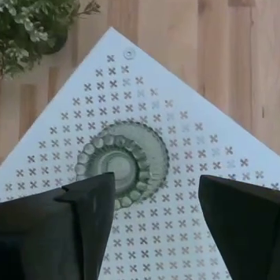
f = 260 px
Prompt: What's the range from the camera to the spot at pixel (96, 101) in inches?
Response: 8.7 in

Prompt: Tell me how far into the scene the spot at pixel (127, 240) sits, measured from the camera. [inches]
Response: 8.4 in

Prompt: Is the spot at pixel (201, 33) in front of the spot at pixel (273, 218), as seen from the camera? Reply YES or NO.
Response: NO

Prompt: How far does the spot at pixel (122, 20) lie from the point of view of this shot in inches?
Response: 14.9 in

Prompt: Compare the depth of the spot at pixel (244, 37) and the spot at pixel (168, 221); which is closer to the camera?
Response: The spot at pixel (168, 221)

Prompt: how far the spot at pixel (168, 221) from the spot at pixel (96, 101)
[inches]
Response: 4.7 in

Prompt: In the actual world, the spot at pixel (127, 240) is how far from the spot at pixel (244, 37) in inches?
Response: 12.7 in

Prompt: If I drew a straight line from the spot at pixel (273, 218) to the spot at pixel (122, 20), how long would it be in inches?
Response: 14.8 in

